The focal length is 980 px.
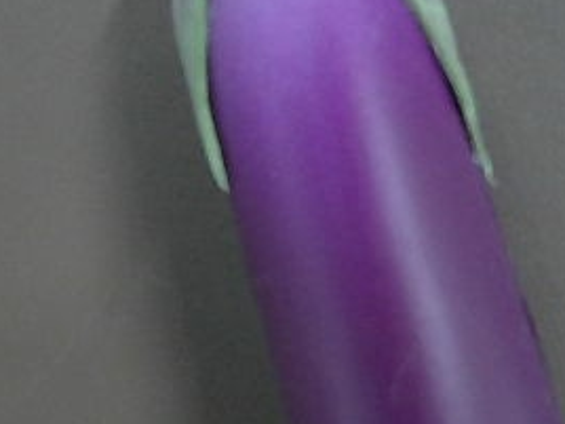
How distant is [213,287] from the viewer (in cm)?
17.1

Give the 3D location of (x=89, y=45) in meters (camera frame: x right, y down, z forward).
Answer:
(-0.033, -0.029, 0.179)

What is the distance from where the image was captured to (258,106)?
0.13 metres

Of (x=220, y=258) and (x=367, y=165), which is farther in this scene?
(x=220, y=258)

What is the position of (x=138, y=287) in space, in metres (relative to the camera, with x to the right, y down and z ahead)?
(-0.025, 0.013, 0.174)

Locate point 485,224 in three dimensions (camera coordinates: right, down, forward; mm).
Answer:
(26, 2, 126)

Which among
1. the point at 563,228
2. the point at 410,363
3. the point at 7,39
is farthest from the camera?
the point at 7,39

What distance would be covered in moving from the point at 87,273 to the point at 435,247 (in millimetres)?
77

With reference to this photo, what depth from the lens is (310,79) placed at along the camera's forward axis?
0.412 feet

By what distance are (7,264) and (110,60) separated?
0.131 feet

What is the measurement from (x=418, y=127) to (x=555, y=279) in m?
0.05

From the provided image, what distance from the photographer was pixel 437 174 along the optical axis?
0.12 metres

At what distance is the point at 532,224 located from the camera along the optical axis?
16.2cm

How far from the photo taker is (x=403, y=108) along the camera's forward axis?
0.411 ft

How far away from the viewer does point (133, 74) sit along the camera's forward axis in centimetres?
17.7

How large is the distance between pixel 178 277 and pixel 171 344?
0.46 inches

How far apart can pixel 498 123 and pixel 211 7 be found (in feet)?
0.18

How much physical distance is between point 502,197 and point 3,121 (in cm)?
8.8

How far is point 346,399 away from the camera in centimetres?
12.0

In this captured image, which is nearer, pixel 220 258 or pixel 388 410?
pixel 388 410

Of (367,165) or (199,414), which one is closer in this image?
(367,165)

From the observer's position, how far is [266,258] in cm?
12.9

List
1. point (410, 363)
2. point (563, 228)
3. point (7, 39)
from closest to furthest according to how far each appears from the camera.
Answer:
point (410, 363)
point (563, 228)
point (7, 39)
